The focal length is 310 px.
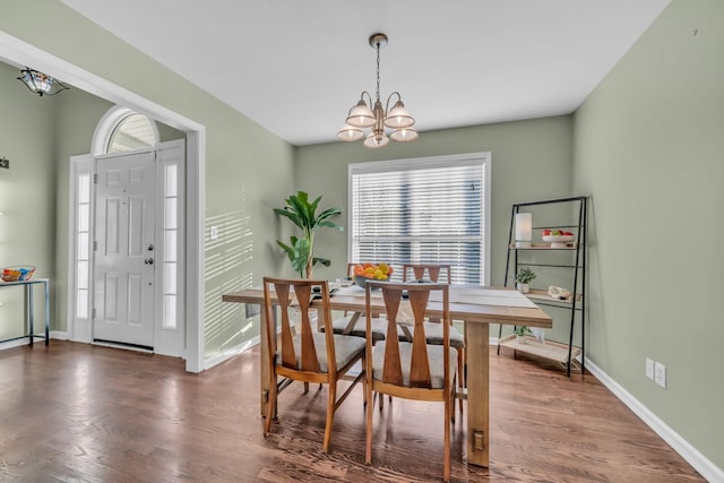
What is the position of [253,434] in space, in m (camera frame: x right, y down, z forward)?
(-0.65, 1.17, 1.89)

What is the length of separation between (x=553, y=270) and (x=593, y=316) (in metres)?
0.62

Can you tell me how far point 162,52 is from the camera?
92.1 inches

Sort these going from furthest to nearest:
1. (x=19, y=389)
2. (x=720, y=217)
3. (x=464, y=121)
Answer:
1. (x=464, y=121)
2. (x=19, y=389)
3. (x=720, y=217)

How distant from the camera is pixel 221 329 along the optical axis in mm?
3133

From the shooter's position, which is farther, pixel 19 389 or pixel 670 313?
pixel 19 389

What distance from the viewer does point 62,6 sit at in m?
1.86

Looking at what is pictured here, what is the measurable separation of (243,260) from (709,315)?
11.7 ft

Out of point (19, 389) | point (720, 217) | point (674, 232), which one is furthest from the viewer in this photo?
point (19, 389)

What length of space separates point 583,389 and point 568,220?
1732 millimetres

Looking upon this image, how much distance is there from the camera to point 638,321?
219cm

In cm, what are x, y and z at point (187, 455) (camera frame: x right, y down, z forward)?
(-95, 116, 171)

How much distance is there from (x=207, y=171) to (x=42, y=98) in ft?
8.44

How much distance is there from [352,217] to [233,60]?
7.49ft

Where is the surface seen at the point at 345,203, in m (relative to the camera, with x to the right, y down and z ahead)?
(-0.22, -0.52, 4.28)

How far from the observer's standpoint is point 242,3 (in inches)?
73.1

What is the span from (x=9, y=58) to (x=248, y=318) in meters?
2.68

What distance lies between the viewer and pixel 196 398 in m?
2.35

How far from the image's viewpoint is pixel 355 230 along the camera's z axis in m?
4.25

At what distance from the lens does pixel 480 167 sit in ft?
12.2

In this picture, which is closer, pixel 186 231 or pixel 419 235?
pixel 186 231

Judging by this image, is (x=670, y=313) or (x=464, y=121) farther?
(x=464, y=121)

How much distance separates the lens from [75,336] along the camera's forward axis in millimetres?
3689
